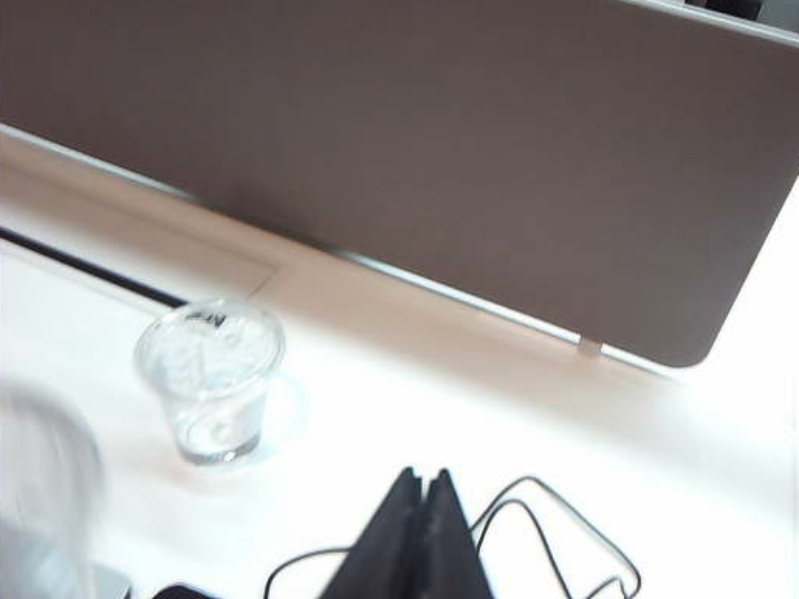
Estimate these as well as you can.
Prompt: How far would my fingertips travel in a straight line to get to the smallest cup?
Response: Approx. 0.414 m

